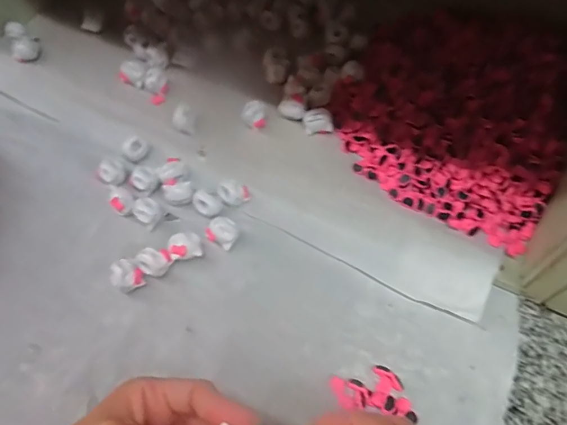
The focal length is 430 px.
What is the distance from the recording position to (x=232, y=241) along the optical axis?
35.2 centimetres

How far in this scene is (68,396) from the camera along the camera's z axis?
29.6 centimetres

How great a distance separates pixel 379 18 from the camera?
48.3 centimetres

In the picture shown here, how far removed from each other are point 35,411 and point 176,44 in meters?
0.36

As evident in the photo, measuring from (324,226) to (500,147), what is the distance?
163 mm

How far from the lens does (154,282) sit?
1.123ft

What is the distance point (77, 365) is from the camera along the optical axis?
308mm

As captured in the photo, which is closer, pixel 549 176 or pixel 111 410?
pixel 111 410

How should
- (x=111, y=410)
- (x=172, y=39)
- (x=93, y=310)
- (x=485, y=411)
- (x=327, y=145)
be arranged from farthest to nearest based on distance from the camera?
(x=172, y=39) > (x=327, y=145) > (x=93, y=310) > (x=485, y=411) > (x=111, y=410)

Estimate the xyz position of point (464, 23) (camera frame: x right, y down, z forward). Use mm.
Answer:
(191, -199, 450)

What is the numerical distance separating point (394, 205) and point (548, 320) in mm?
147

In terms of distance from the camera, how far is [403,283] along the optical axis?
0.34 metres

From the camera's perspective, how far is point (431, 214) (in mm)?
357

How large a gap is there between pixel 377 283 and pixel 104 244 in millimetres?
230

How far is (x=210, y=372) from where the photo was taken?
30.6 centimetres

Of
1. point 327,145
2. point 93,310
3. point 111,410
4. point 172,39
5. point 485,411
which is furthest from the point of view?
point 172,39

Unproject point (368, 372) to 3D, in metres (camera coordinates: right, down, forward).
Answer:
(0.062, 0.116, 0.311)

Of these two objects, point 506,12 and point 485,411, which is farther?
point 506,12

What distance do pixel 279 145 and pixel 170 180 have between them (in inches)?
4.08

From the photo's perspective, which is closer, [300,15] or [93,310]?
[93,310]

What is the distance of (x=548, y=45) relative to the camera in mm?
414

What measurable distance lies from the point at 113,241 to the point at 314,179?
0.592 ft

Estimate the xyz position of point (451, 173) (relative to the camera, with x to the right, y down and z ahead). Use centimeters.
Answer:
(14.3, -3.3, 36.3)
